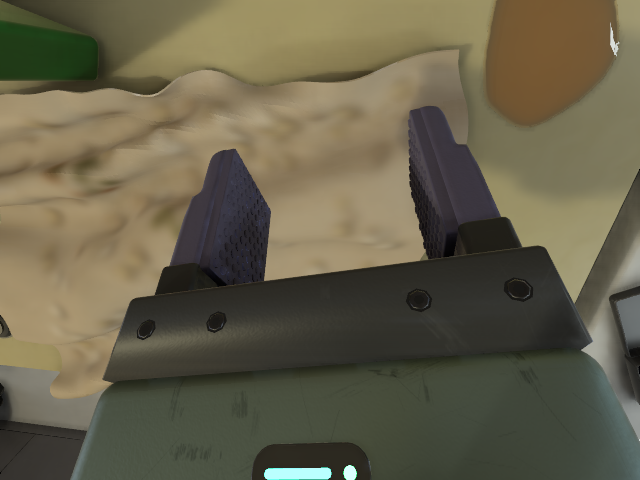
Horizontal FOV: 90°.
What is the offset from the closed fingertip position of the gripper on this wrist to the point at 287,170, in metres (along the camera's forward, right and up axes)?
(0.112, -0.028, 0.024)

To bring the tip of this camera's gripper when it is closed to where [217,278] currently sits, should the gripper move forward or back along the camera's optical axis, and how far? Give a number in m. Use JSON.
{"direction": "back", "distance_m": 0.034}

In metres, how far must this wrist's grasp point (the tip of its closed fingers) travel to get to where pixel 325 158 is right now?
0.108

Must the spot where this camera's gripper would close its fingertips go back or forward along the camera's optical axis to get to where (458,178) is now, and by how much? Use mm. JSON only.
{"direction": "back", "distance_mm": 44}

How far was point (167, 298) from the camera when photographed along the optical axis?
3.03 inches

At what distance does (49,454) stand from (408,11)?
243.9 centimetres

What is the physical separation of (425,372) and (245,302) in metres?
0.039

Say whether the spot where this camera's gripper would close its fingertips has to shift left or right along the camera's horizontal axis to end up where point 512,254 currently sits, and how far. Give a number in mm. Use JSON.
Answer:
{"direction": "right", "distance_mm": 34}

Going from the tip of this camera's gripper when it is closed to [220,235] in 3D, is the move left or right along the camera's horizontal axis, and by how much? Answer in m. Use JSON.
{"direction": "left", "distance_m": 0.034}

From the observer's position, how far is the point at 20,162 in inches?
10.50

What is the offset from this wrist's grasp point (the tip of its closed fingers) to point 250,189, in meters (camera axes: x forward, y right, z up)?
(-0.002, -0.031, -0.009)

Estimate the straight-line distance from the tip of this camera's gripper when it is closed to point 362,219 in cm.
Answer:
10.3

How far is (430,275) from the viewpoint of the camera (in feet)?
0.211

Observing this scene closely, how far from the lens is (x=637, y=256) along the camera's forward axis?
9.99 inches

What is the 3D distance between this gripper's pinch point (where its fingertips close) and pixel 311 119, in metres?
0.106

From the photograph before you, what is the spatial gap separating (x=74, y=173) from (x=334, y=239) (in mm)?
200

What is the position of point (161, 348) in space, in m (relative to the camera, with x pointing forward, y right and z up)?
(0.070, -0.035, -0.024)

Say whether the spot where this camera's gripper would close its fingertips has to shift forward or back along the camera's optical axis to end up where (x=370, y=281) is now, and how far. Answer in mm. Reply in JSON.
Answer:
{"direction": "back", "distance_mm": 61}

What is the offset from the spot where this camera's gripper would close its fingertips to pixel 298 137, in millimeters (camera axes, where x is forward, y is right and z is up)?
(107, -20, 47)

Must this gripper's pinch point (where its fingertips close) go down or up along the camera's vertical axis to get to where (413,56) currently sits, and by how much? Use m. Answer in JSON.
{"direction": "up", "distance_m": 0.085}
